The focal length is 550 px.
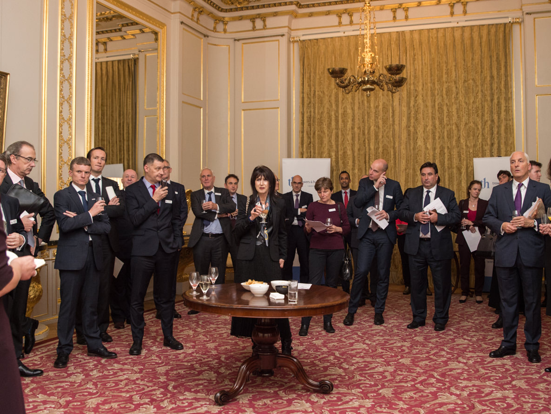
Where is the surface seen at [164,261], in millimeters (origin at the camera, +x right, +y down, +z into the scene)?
(-1002, 495, 4974)

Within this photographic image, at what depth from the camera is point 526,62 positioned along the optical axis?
801 centimetres

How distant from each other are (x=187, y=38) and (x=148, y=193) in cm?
424

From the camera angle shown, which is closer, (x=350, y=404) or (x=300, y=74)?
(x=350, y=404)

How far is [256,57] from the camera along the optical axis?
9127mm

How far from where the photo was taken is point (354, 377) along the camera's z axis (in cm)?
410

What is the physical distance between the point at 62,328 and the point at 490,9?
7.45m

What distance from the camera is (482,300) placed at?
7423 millimetres

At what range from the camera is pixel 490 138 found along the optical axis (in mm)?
8242

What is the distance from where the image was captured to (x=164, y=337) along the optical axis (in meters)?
5.01

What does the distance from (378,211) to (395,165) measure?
3.04m

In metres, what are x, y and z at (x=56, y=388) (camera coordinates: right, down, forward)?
(-1.53, 1.27, 3.89)

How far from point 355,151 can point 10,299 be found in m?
5.96

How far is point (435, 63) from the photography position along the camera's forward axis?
8566mm

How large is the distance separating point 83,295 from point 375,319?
9.99ft

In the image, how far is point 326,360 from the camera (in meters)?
4.57

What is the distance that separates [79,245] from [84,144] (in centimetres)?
208

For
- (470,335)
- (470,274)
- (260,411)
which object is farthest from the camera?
(470,274)

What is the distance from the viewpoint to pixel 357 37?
8954 mm

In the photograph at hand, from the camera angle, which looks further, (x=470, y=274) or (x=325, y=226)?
(x=470, y=274)

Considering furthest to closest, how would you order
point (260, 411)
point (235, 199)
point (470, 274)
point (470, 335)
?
point (470, 274) → point (235, 199) → point (470, 335) → point (260, 411)

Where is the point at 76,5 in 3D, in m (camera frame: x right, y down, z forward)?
(-2.24, -2.26, 6.18)
